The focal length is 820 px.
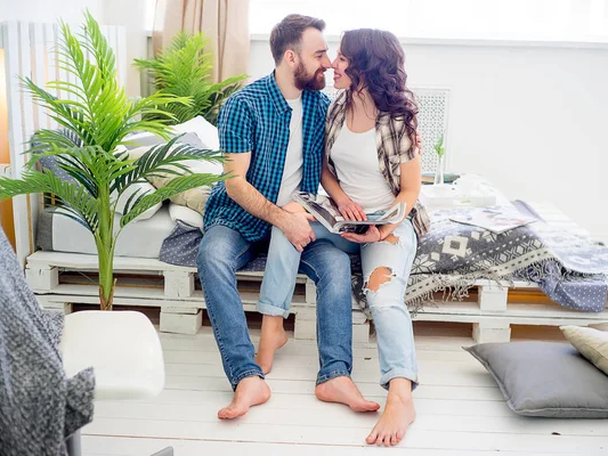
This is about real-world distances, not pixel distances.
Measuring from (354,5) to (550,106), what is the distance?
1203 mm

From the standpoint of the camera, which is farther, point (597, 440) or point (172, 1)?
point (172, 1)

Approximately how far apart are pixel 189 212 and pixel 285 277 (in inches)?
20.0

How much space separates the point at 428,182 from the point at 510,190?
885 millimetres

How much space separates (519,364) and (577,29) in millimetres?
2735

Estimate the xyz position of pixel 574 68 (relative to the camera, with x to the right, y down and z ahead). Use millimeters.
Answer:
(1410, -830, 4245)

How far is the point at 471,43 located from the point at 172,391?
2.68 meters

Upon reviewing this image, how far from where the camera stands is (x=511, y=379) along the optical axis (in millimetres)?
2278

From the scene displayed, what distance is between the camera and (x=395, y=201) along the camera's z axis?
252cm

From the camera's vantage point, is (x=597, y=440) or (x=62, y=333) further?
(x=597, y=440)

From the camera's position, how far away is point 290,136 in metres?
2.61

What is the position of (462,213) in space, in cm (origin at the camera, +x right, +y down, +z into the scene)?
(58, -5, 296)

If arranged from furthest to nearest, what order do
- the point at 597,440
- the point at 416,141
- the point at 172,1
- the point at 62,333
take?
1. the point at 172,1
2. the point at 416,141
3. the point at 597,440
4. the point at 62,333

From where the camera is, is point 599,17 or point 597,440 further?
point 599,17

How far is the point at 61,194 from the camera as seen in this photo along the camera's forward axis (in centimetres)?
223

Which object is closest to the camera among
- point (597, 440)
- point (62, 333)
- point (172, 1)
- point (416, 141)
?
point (62, 333)

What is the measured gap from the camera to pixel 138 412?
7.27ft

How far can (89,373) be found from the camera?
1.43 metres

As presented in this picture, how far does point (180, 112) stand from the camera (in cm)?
395

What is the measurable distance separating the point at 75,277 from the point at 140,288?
25 cm

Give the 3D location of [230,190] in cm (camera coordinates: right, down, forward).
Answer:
(-22, -11, 252)

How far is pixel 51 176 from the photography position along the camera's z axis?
217 cm

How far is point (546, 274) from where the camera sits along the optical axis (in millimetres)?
2673
